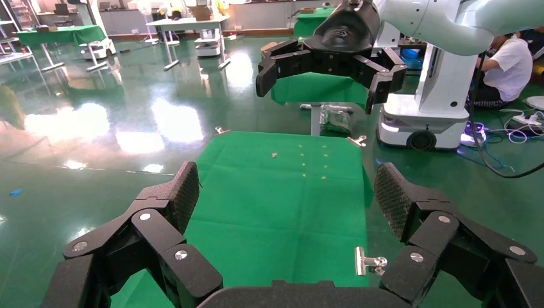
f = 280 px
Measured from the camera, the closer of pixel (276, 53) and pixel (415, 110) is pixel (276, 53).
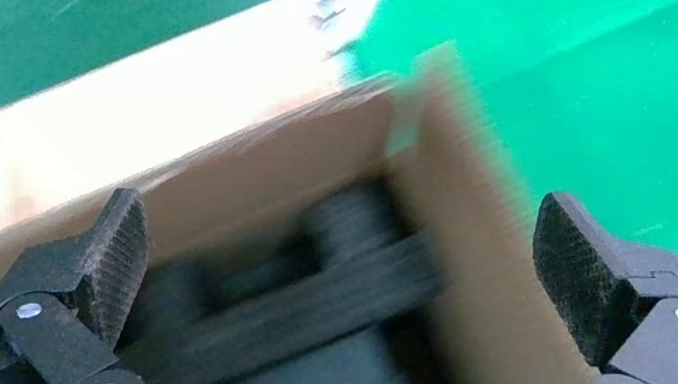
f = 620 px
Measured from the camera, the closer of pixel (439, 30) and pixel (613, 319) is pixel (613, 319).
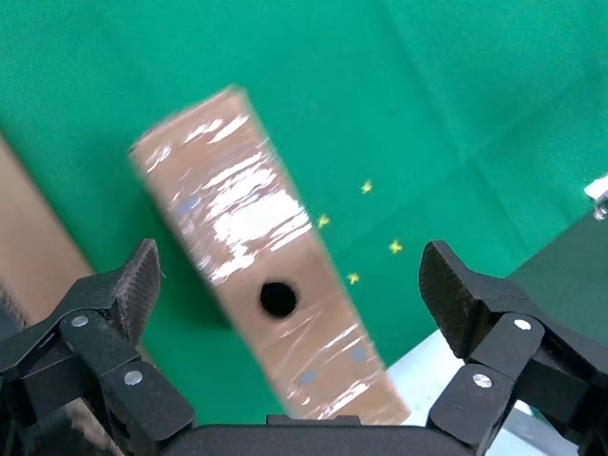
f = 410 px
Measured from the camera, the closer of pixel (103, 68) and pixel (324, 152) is pixel (103, 68).
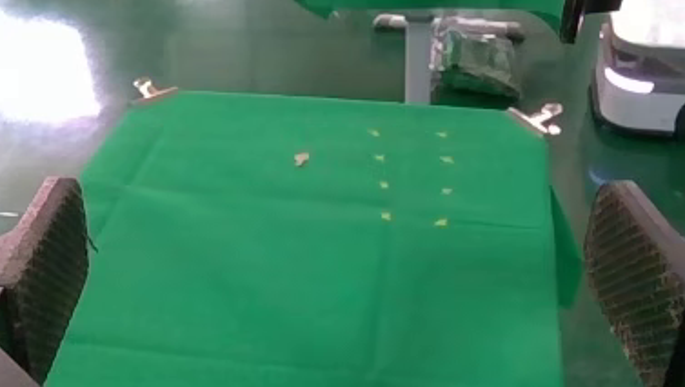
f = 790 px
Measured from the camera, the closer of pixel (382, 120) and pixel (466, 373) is pixel (466, 373).
